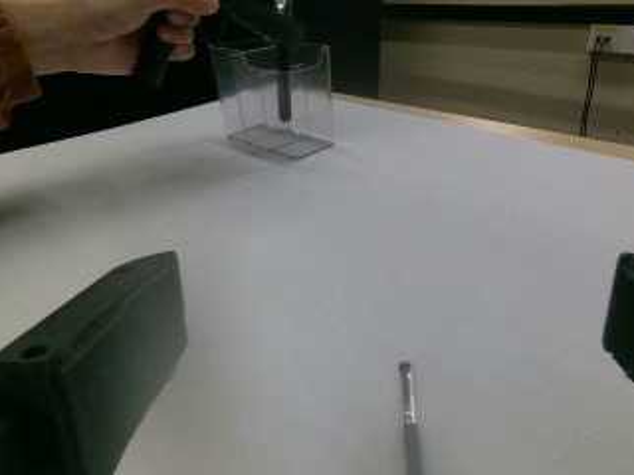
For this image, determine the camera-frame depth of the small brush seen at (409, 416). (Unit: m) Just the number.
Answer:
0.177
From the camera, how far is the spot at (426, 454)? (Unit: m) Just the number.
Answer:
0.164
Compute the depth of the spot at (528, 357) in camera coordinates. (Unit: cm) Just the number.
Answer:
19.7
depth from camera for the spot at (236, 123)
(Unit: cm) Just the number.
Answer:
48.4
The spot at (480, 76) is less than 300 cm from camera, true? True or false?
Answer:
True
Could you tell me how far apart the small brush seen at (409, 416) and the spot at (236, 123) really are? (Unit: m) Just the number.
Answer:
0.388
